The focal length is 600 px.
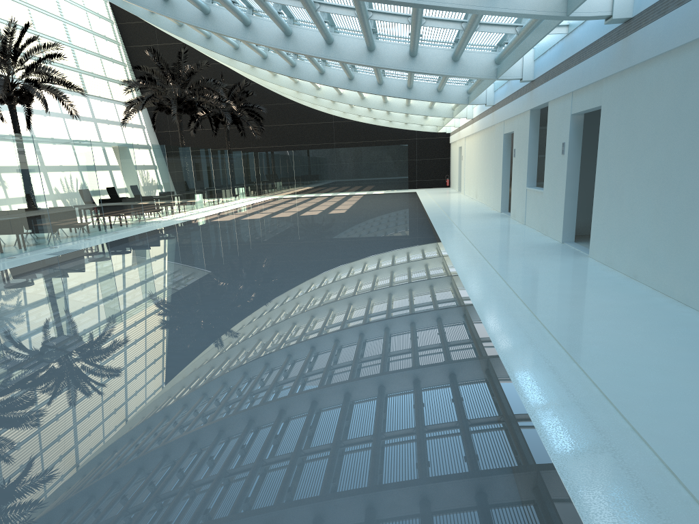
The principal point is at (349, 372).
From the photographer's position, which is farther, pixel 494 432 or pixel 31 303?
pixel 31 303

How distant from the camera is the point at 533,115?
13.9 metres

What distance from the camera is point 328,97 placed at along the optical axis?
82.1 feet

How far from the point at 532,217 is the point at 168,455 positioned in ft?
40.4

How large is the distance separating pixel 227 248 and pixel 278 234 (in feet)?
8.98

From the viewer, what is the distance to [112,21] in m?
35.7

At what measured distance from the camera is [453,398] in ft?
14.1

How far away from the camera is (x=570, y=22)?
10.4 metres

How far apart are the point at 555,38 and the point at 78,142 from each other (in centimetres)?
1245

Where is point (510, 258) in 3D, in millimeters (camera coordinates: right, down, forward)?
(2658, -1882, 9842)

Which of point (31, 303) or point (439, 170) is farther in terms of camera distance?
point (439, 170)

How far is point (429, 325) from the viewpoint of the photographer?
6.26m

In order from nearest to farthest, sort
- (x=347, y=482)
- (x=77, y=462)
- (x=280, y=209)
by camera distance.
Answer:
(x=347, y=482) → (x=77, y=462) → (x=280, y=209)

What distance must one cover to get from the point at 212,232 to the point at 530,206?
8.78m

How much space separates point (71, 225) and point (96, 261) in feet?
15.1

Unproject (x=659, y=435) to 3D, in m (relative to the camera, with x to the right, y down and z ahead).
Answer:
(1.81, 0.37, 3.48)

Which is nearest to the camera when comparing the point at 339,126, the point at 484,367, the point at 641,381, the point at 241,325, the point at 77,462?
the point at 77,462

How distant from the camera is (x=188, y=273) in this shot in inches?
405

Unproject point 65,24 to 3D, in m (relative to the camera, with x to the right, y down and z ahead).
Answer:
(-14.36, -17.57, 30.05)

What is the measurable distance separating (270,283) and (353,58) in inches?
296

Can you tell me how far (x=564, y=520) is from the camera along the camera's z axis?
2.79 meters

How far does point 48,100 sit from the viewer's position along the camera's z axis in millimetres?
27037

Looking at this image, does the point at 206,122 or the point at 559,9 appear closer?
the point at 559,9
